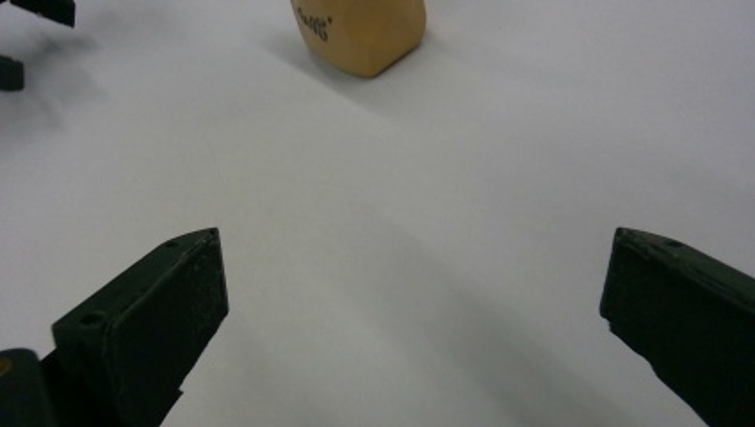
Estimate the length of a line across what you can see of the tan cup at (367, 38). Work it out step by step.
Physical size ≈ 7.1 cm
Endpoints: (303, 38), (421, 38)
Size in the image = 421 − 303 = 118 px
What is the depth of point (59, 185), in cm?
23.5
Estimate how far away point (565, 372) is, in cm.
13.5
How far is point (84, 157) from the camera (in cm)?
24.5
